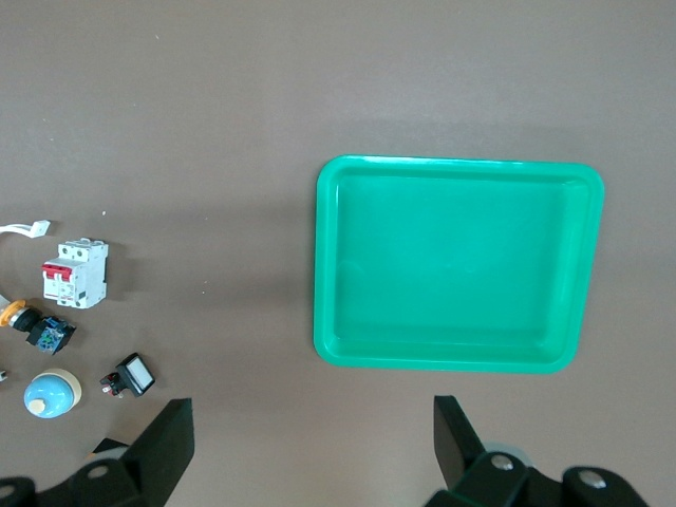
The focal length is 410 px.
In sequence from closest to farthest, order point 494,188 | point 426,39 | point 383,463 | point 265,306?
point 426,39 < point 494,188 < point 265,306 < point 383,463

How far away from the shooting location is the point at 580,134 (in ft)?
1.574

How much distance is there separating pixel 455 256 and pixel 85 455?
1.967 ft

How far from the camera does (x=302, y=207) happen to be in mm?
505

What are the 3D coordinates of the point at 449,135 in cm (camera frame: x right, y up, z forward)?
(12.9, 14.2, 48.3)

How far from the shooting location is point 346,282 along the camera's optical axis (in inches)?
20.73

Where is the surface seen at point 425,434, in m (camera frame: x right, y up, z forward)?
(0.119, -0.252, 0.572)

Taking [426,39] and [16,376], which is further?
[16,376]

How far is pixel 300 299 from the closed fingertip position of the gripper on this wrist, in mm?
370

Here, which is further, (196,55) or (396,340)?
(396,340)

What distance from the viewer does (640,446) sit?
57.0cm

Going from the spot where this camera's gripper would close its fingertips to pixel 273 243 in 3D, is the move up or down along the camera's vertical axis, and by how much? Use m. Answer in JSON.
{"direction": "up", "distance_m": 0.075}

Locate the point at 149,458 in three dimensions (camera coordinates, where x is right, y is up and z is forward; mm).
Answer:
(-54, -58, 115)

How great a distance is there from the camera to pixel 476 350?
53.4cm

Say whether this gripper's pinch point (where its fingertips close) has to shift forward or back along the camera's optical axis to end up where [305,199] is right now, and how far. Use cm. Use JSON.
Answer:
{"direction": "forward", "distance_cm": 33.9}

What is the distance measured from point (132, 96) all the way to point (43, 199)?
0.174 metres

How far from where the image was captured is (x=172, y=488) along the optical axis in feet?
0.420

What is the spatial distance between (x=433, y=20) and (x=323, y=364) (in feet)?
1.449

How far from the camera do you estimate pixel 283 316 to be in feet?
1.761

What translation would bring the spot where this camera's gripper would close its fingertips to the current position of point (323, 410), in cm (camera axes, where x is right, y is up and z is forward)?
(-1.3, -15.6, 40.2)

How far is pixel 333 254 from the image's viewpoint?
20.00 inches

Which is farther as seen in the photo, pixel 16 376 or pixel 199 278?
pixel 16 376

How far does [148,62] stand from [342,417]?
0.513 meters

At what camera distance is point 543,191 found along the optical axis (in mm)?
496

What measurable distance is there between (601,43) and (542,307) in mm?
317

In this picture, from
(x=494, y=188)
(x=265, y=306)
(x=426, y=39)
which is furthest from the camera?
(x=265, y=306)

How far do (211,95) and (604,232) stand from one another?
0.507 meters
